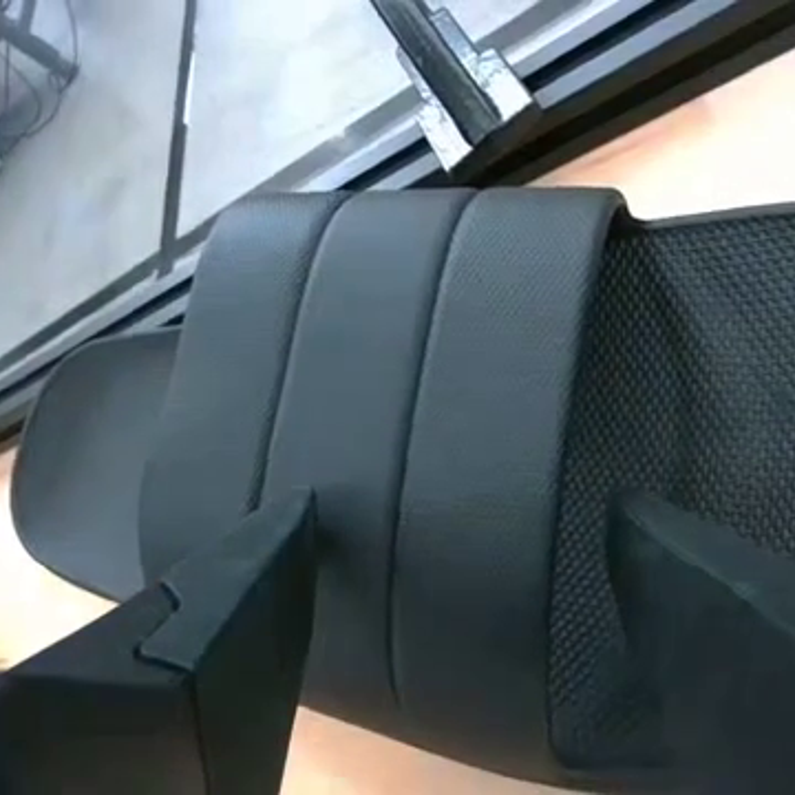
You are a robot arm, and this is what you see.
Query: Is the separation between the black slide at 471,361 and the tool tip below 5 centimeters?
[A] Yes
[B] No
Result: A
